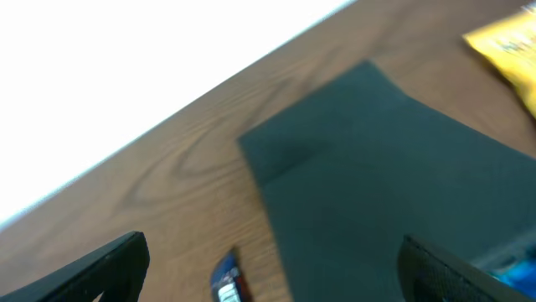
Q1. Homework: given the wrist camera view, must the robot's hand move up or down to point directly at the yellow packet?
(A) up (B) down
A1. (A) up

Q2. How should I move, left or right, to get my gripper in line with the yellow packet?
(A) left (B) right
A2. (B) right

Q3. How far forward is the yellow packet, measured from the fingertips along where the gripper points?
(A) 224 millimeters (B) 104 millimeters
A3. (A) 224 millimeters

